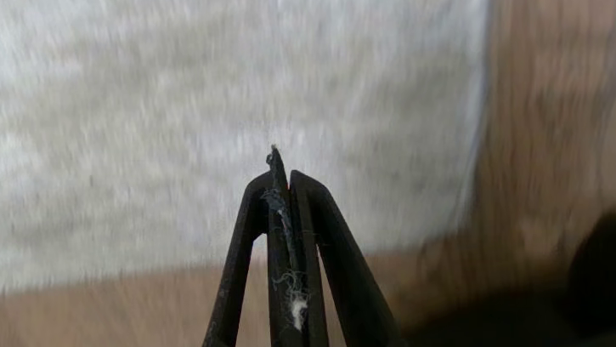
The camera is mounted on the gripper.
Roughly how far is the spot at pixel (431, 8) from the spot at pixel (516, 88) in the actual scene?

Around 10.9 centimetres

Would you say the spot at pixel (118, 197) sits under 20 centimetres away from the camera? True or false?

False

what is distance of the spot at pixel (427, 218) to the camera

Around 51.3 centimetres

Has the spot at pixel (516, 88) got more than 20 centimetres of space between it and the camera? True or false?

True

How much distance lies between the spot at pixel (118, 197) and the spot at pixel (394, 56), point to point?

Around 26.5 centimetres

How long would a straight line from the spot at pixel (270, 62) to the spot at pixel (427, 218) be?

Around 20.1 centimetres

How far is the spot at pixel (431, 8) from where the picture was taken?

Around 43.0 centimetres

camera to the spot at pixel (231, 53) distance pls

Around 43.1 centimetres

